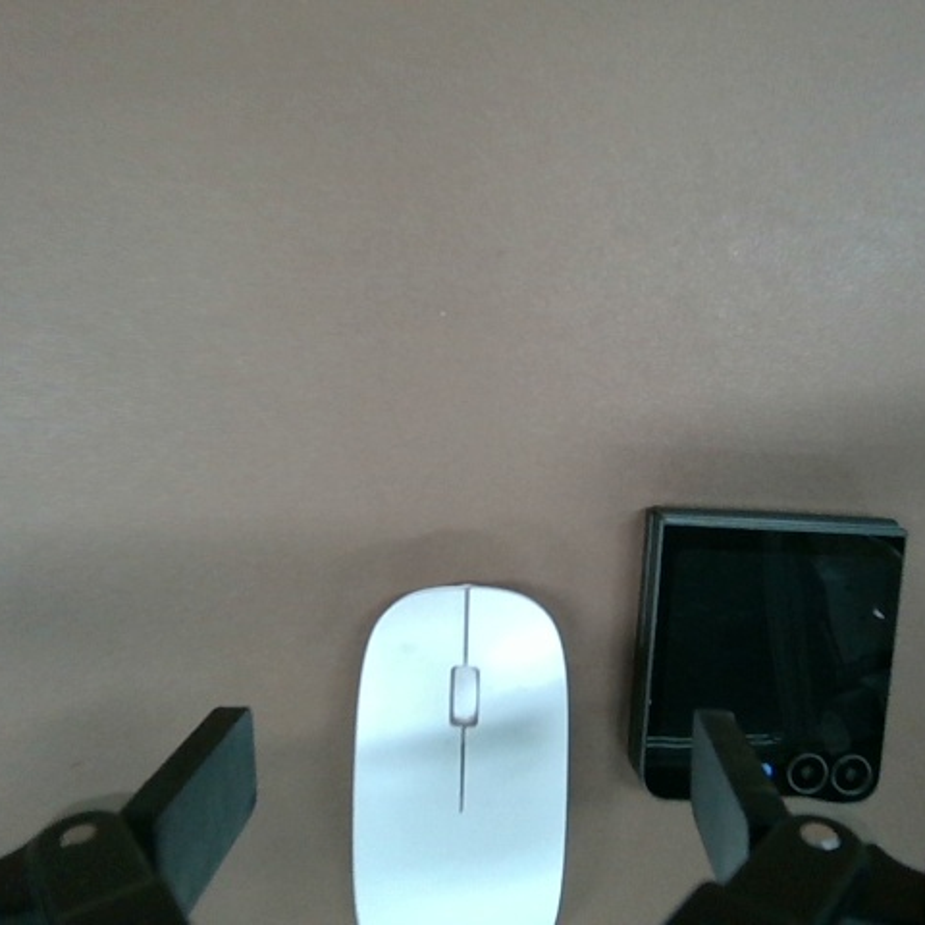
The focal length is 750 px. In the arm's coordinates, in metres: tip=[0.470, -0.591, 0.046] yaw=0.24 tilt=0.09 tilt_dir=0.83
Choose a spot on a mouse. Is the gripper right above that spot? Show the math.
Mouse: at (461, 702)
Going straight down, the gripper lands at: (472, 707)
Gap right in the image ~ -0.003 m
Gap up in the image ~ 0.002 m
Image right, in the arm's axes = (cos(yaw), sin(yaw)) = (cos(0.24), sin(0.24)) = (0.971, 0.238)
Image up, in the arm's axes = (-sin(yaw), cos(yaw)) = (-0.238, 0.971)
Move = gap right * image right + gap up * image up = -0.003 * (0.971, 0.238) + 0.002 * (-0.238, 0.971) = (-0.003, 0.001) m
Target = tip + move = (0.470, -0.591) + (-0.003, 0.001) = (0.467, -0.590) m
Distance to move = sqrt((-0.003)**2 + 0.001**2) = 0.003 m
Lined up (within 0.02 m)? 0.003 < 0.02, so yes
